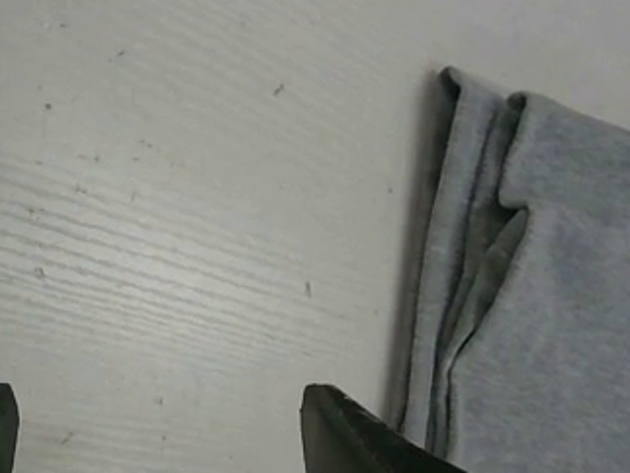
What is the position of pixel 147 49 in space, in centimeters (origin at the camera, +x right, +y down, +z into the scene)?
(-4.9, -5.5, 22.5)

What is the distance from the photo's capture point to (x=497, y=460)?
0.914 feet

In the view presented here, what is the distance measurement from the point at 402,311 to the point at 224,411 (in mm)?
80

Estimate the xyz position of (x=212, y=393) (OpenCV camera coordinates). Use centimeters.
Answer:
(-3.1, 4.7, 22.5)

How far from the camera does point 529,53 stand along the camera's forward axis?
33.3cm

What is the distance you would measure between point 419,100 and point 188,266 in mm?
115

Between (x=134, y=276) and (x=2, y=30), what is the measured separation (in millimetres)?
75

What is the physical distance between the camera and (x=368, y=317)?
26.6 cm

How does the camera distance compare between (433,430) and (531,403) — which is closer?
(433,430)

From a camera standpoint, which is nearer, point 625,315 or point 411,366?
point 411,366

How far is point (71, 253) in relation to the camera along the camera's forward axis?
0.664ft

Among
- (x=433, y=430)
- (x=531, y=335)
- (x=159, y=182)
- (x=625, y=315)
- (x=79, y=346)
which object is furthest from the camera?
(x=625, y=315)

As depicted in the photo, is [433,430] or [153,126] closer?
[153,126]

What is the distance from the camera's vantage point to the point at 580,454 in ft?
1.001

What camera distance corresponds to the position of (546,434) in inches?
11.62

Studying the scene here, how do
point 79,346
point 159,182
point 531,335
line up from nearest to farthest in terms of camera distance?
point 79,346
point 159,182
point 531,335

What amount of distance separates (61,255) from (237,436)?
0.254ft

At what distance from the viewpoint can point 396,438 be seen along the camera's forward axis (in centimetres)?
11.2

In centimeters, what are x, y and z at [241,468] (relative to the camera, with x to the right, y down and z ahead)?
(-2.2, 7.1, 22.8)

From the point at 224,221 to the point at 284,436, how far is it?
7.0cm

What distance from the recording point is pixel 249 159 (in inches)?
9.56

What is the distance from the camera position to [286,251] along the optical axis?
24.8 centimetres

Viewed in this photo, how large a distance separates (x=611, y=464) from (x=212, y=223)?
0.190 metres
